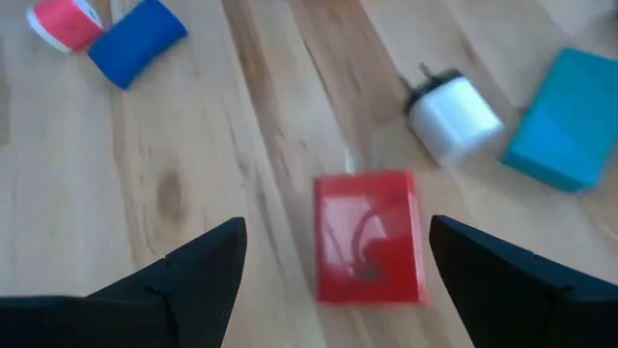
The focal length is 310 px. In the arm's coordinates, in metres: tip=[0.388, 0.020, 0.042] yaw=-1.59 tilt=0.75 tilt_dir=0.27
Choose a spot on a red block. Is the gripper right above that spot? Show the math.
Red block: pixel (368, 235)
Spot straight below the gripper: (355, 239)
Gap right in the image ≈ 0.005 m
Gap up in the image ≈ 0.001 m
Image right, in the arm's axes = (cos(yaw), sin(yaw)) = (cos(-1.59), sin(-1.59)) = (-0.019, -1.000)
Image up, in the arm's axes = (-sin(yaw), cos(yaw)) = (1.000, -0.019)
Move = gap right × image right + gap up × image up = 0.005 × (-0.019, -1.000) + 0.001 × (1.000, -0.019) = (0.001, -0.005) m
Goal = tip + move = (0.388, 0.020) + (0.001, -0.005) = (0.389, 0.015) m
Distance to move = √(0.001² + (-0.005)²) = 0.005 m
Lined up (within 0.02 m)? 0.005 < 0.02, so yes
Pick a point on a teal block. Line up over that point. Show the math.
Teal block: pixel (567, 118)
Spot straight below the gripper: (355, 239)
Gap right in the image ≈ 0.097 m
Gap up in the image ≈ 0.052 m
Image right, in the arm's axes = (cos(yaw), sin(yaw)) = (cos(-1.59), sin(-1.59)) = (-0.019, -1.000)
Image up, in the arm's axes = (-sin(yaw), cos(yaw)) = (1.000, -0.019)
Move = gap right × image right + gap up × image up = 0.097 × (-0.019, -1.000) + 0.052 × (1.000, -0.019) = (0.050, -0.098) m
Goal = tip + move = (0.388, 0.020) + (0.050, -0.098) = (0.438, -0.078) m
Distance to move = √(0.050² + (-0.098)²) = 0.110 m
Lined up to begin with (within 0.02 m)? 0.110 ≥ 0.02, so no
